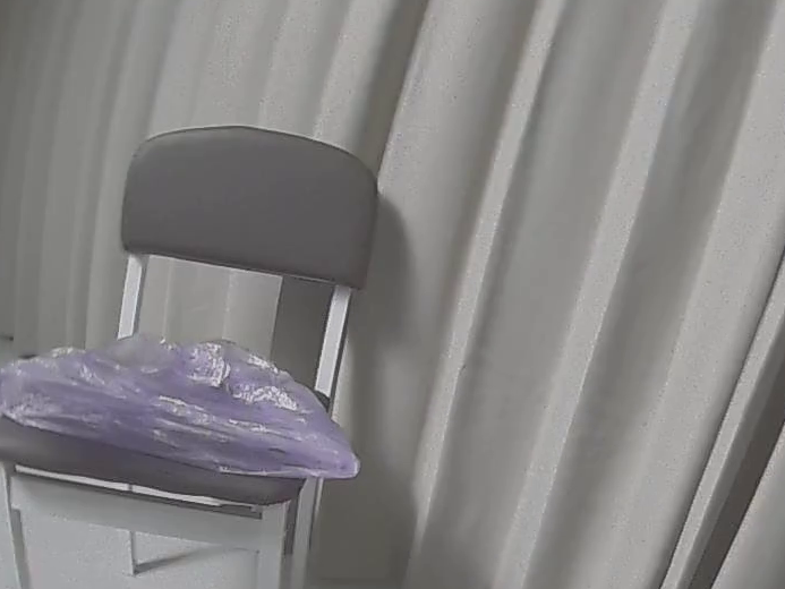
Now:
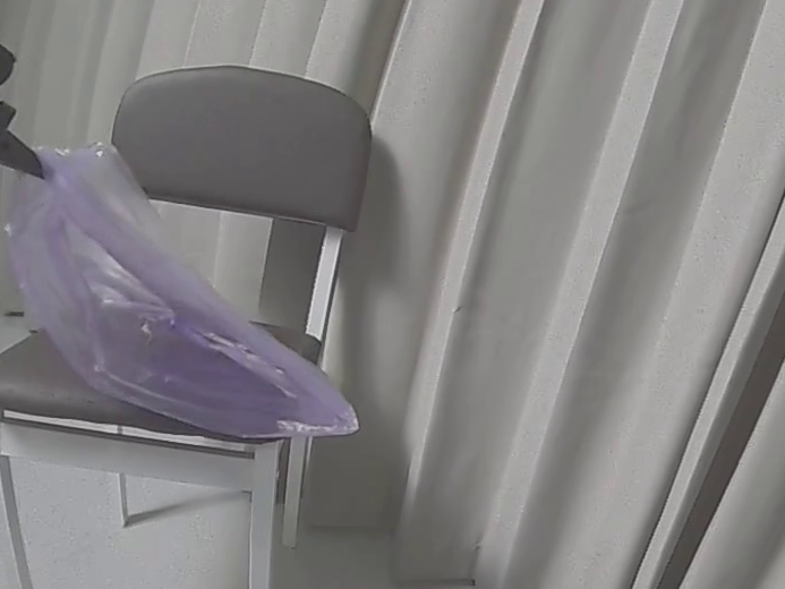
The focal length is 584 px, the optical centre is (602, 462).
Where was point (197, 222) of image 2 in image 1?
[207, 279]
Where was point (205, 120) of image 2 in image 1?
[214, 179]
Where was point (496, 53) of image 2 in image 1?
[500, 112]
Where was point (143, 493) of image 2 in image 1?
[152, 545]
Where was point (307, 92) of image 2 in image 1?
[314, 152]
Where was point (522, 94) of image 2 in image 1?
[525, 154]
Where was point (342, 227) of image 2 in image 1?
[350, 285]
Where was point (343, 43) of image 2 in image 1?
[350, 103]
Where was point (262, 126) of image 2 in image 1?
[269, 185]
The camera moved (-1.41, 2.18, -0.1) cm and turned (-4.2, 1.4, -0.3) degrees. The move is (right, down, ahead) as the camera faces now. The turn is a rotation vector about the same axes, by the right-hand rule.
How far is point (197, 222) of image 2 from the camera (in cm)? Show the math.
Same point in image 1: (207, 279)
Lens distortion: too large to triangulate
Depth by eye ~ 104.4 cm
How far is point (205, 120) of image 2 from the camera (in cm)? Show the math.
Same point in image 1: (214, 179)
Lens distortion: too large to triangulate
Depth by eye ~ 66.5 cm
